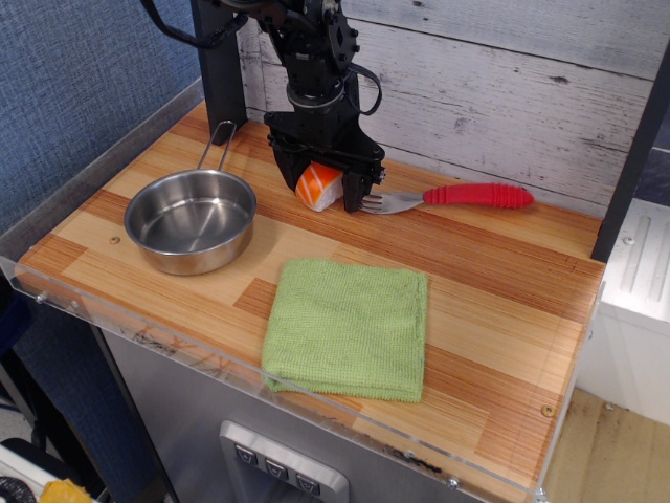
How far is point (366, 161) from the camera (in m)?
0.469
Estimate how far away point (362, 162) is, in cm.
46.9
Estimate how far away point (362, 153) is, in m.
0.460
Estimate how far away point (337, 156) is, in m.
0.485
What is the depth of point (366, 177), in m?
0.477
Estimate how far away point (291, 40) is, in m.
0.415
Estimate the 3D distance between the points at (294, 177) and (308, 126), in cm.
7.4
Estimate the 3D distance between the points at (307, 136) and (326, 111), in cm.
3.5
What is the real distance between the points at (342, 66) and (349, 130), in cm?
6.5
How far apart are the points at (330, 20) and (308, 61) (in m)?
0.037
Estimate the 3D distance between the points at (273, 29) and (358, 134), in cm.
10.4
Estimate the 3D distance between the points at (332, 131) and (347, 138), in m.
0.016
